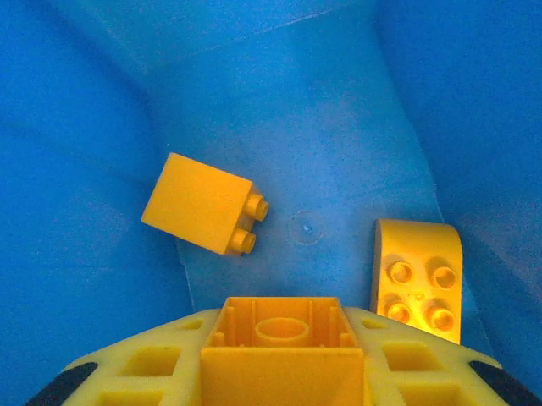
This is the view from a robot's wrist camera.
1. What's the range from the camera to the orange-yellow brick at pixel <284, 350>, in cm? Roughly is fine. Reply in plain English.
The depth of the orange-yellow brick at pixel <284, 350> is 6cm.
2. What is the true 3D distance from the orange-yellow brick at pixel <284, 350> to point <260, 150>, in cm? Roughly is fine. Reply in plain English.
The distance of the orange-yellow brick at pixel <284, 350> from point <260, 150> is about 12cm.
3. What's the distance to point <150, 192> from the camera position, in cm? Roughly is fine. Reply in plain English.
In camera coordinates, point <150, 192> has a depth of 16cm.
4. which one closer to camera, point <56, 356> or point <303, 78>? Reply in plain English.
When point <56, 356> and point <303, 78> are compared by distance to the camera, the closer is point <56, 356>.
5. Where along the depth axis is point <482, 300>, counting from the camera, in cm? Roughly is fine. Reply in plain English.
The depth of point <482, 300> is 13cm.
